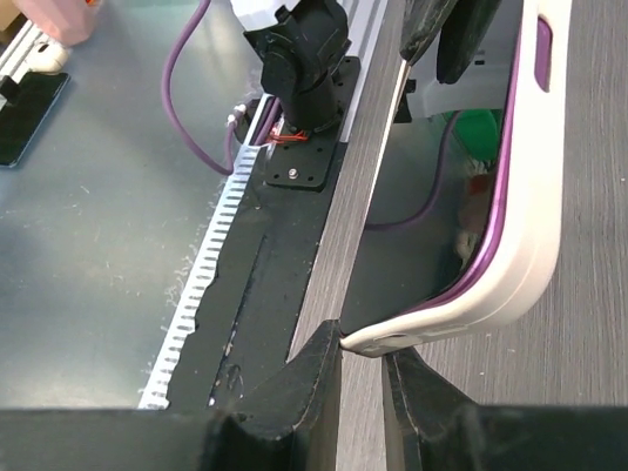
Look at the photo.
[request] To get my fingers lined up with the cream case seen at <532, 235>, which way and how far do I move sideways in cm? Number only. Positive means right.
[reply] 2.9
